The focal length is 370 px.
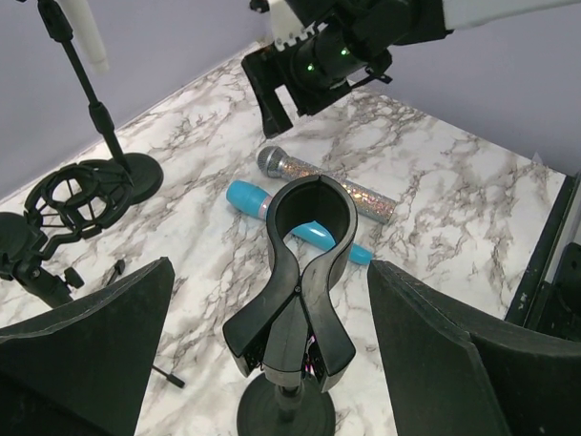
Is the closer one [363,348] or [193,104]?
[363,348]

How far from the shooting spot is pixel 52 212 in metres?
0.360

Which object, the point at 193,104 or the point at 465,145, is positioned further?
the point at 193,104

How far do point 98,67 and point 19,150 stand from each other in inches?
8.40

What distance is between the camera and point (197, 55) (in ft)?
2.570

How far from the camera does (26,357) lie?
0.212 feet

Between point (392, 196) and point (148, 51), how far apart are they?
51.1cm

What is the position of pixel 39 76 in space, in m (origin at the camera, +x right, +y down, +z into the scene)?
(-0.376, -0.211, 0.555)

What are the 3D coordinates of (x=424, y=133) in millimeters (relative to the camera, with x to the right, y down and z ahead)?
(257, -163, 719)

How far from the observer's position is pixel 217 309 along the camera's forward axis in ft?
1.608

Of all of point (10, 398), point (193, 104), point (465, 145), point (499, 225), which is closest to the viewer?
point (10, 398)

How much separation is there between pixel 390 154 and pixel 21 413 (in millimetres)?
675

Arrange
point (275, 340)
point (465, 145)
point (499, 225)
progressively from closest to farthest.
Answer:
point (275, 340), point (499, 225), point (465, 145)

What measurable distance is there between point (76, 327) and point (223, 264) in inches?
17.88

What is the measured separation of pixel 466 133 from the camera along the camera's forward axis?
0.724 metres

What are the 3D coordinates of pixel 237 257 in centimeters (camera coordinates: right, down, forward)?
(-7.7, 5.7, 54.0)

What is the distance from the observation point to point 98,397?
90 mm

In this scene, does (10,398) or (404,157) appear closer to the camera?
(10,398)

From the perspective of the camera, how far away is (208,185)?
2.035 feet

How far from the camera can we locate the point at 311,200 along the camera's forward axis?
0.200 m

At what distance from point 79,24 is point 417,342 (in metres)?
0.524

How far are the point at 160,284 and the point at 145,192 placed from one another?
0.498 metres

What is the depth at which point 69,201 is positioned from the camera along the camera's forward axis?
1.128 ft
